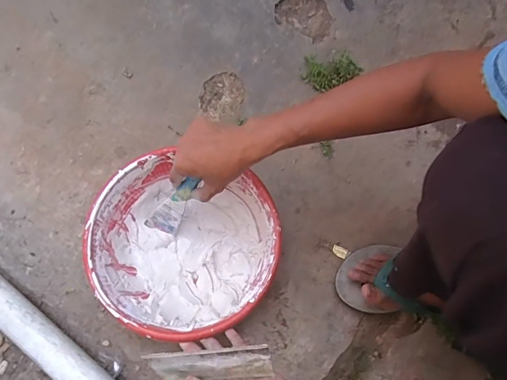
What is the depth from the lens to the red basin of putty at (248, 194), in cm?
55.2
